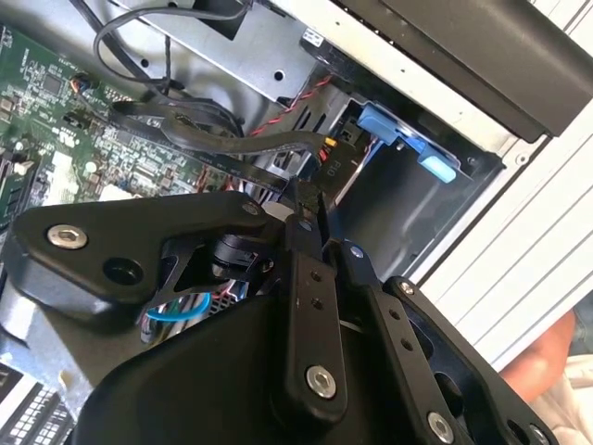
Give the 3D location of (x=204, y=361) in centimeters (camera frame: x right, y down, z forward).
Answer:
(-1.7, 2.5, 6.6)

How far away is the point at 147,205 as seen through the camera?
0.09m

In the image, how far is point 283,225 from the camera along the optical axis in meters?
0.12

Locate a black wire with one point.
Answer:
(222, 144)

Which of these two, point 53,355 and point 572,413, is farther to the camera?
point 572,413

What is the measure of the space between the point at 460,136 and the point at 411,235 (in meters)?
0.06

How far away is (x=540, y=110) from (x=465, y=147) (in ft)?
0.10

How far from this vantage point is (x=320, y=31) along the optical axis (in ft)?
0.41

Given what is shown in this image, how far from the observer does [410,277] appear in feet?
0.57

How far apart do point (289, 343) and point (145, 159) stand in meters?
0.26

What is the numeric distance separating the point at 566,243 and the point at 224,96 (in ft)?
1.16

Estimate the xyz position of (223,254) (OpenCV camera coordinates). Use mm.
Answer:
(-21, 9, 105)

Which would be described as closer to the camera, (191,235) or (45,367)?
(45,367)

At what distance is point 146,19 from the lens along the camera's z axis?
18.1 cm

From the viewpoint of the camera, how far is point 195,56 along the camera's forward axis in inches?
10.61

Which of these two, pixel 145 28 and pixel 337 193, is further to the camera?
pixel 145 28

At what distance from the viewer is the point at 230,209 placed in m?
0.10

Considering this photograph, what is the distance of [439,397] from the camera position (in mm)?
73
